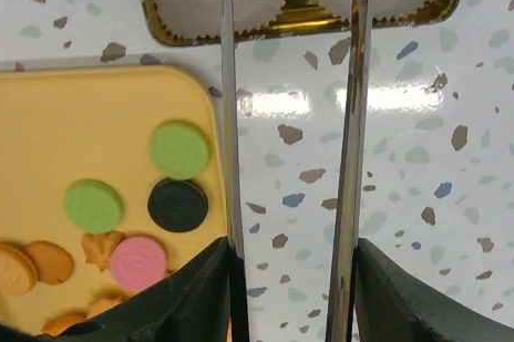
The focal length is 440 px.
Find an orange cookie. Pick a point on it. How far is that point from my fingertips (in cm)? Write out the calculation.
Where the fingertips would meet: pixel (292, 248), depth ≈ 14.9 cm
Orange cookie: pixel (52, 260), depth ≈ 36.3 cm
Forward = object depth - fingertip depth = 36.3 - 14.9 = 21.4 cm
Right of the fingertips ≈ -20.3 cm
Down from the fingertips ≈ 3.6 cm
Straight-line distance = √(forward² + right² + down²) = √(21.4² + (-20.3)² + 3.6²) = 29.7 cm
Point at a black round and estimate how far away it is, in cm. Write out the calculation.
Location: (178, 206)
Opposite edges: (147, 205), (207, 205)
Apparent size = 207 - 147 = 60 px
Actual size ≈ 4.6 cm
Distance from the camera = focal length × actual size / apparent size = 440 × 4.6 / 60 = 33.7 cm
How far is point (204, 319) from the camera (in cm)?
10.0
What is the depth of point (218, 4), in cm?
27.2
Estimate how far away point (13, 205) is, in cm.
34.4
